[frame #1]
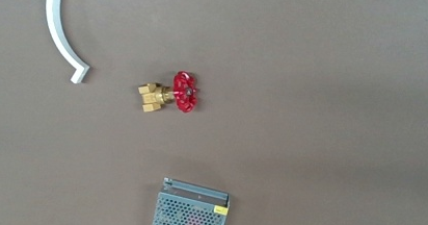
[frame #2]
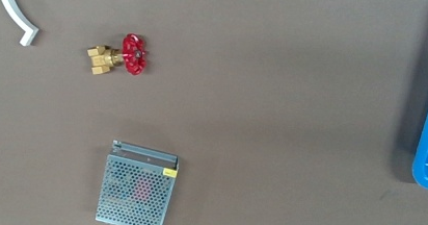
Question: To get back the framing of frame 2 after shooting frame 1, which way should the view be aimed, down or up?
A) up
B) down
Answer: B)

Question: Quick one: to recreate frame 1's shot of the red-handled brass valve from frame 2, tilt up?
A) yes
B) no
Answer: A)

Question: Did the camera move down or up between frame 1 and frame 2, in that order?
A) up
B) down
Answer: B)

